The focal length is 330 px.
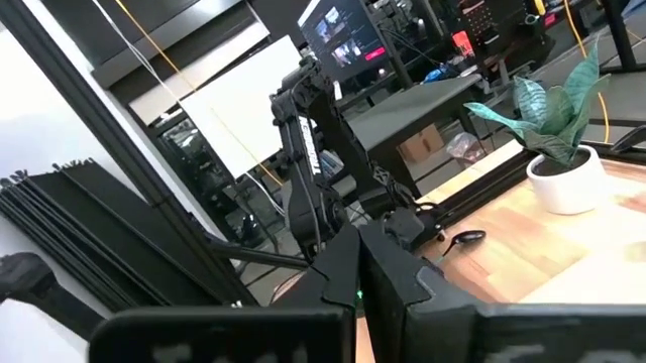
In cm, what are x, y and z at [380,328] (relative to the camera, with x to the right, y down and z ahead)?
(1.2, 3.5, 7.8)

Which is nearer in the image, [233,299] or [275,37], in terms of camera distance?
[233,299]

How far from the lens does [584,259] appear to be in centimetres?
43.0

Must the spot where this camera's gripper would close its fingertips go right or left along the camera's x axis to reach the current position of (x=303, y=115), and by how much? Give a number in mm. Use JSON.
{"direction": "left", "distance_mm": 49}

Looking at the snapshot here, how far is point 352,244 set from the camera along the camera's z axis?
0.088m

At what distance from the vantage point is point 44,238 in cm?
233.6

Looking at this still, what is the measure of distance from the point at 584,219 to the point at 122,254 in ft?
9.909

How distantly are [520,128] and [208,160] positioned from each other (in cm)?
359.1

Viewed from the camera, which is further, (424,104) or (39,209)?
(39,209)

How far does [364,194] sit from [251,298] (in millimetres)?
339

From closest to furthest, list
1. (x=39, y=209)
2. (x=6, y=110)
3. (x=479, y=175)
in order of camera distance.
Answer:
1. (x=479, y=175)
2. (x=39, y=209)
3. (x=6, y=110)

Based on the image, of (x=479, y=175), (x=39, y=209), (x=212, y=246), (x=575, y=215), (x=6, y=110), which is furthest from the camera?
(x=6, y=110)

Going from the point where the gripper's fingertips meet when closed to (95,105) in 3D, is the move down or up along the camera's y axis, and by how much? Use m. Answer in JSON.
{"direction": "up", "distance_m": 0.151}

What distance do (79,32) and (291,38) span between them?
7.221ft

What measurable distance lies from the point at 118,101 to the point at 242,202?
1.734 m

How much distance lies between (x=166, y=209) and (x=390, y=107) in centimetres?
112.5

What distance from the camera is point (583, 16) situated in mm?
3397

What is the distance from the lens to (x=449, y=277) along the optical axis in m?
0.563

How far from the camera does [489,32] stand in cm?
226.1

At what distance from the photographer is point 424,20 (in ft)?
10.773

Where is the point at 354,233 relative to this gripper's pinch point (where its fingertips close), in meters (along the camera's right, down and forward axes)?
(-0.003, -0.003, -0.012)

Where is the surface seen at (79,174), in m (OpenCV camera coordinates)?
(-2.327, -0.066, 3.011)

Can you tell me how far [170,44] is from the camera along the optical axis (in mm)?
3408

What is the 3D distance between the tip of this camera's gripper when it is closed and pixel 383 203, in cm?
50.6

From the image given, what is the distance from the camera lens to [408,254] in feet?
0.265

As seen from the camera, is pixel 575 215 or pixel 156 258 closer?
pixel 575 215

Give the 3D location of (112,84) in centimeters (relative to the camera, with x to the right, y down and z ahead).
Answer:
(-234.0, -105.7, 349.6)
